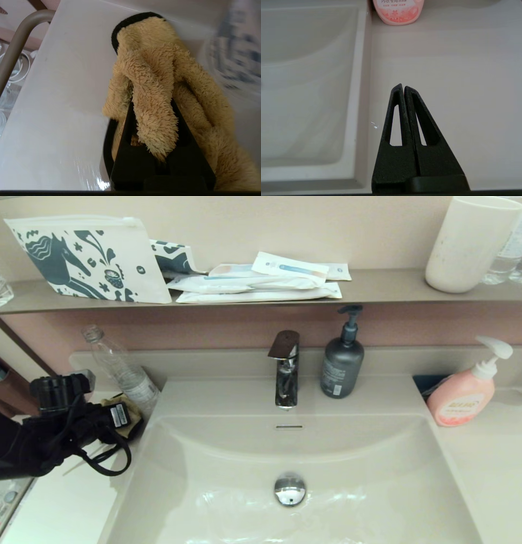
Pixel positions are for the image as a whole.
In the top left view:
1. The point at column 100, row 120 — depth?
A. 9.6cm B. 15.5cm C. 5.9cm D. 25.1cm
B.
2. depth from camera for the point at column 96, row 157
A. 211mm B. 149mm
B.
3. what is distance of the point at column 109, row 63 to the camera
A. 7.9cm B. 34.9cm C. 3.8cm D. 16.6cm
D.
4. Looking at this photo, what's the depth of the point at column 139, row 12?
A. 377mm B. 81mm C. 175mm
C.
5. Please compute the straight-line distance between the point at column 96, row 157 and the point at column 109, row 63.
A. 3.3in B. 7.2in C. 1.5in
A.
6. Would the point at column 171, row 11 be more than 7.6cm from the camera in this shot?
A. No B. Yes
B.
